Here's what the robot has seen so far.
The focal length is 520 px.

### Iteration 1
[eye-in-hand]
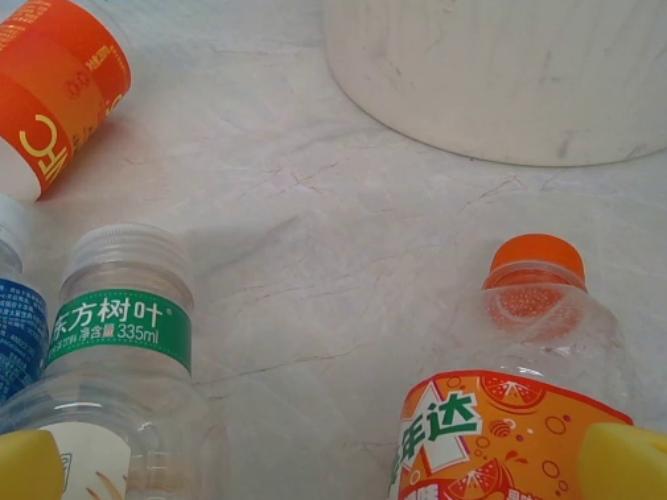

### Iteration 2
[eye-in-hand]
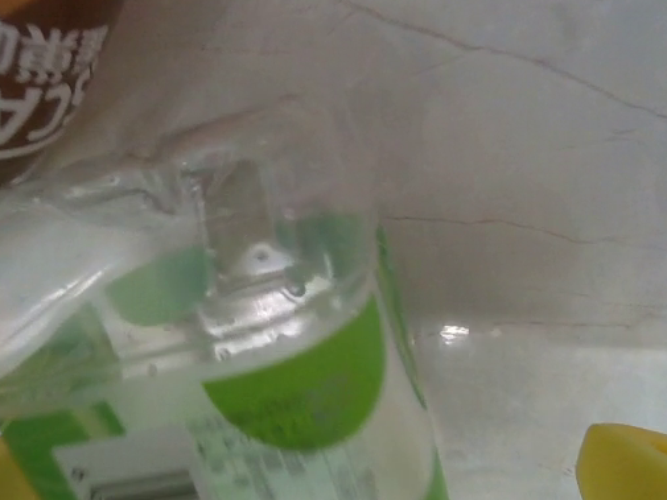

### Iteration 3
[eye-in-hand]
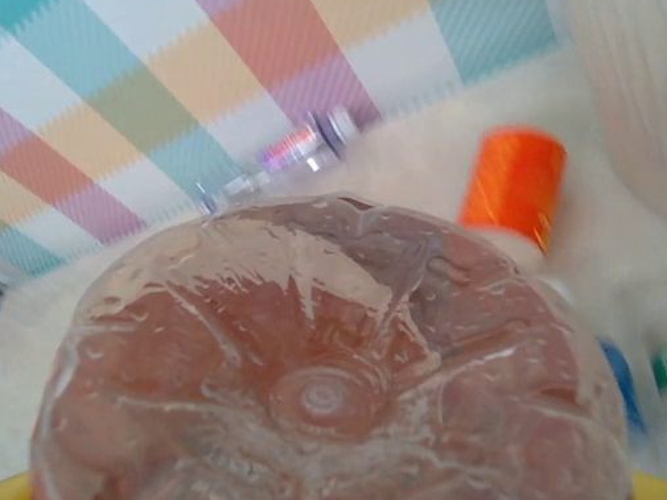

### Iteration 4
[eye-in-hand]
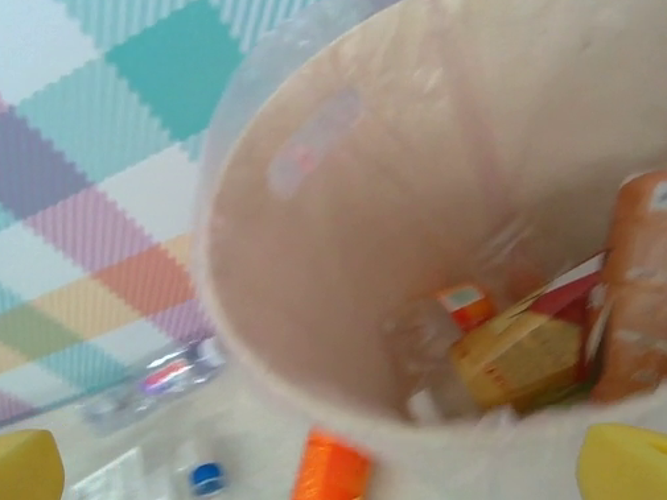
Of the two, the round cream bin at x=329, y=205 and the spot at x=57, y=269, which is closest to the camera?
The round cream bin at x=329, y=205.
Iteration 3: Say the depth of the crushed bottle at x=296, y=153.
0.498 metres.
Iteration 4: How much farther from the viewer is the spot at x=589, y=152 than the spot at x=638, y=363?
0.099 metres.
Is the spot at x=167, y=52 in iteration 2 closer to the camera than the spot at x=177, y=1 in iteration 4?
Yes.
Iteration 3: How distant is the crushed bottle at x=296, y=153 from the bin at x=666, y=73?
0.324 metres.
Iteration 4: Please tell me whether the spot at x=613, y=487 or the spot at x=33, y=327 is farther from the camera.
The spot at x=33, y=327.
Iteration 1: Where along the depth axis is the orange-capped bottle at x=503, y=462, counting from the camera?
0.106 metres.
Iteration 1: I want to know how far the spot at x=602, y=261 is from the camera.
0.208 metres.
